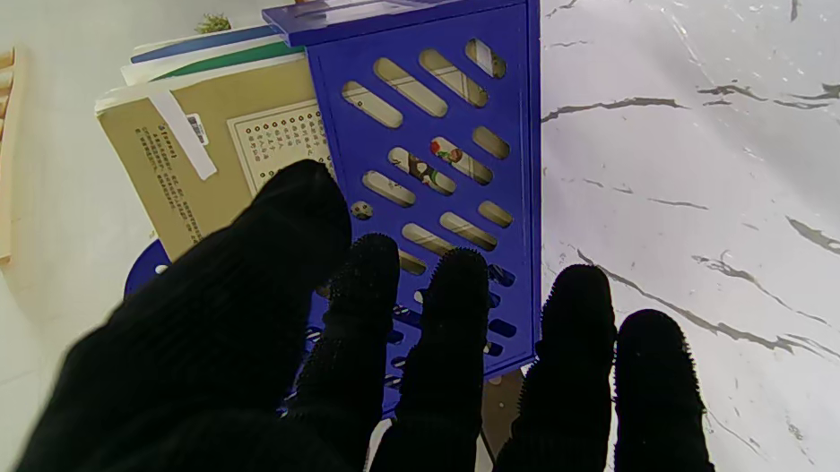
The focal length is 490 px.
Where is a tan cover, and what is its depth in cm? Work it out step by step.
Pixel: (229, 142)
Edges: (131, 182), (312, 86)
Size in pixels = √((312 − 131)² + (182 − 86)²) = 205 px
Real size ≈ 9.6 cm
Depth = focal length × real size ÷ size in pixels = 490 × 9.6 ÷ 205 = 22.9 cm
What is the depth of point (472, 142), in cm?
27.5
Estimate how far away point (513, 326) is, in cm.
34.8
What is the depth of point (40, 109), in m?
0.78
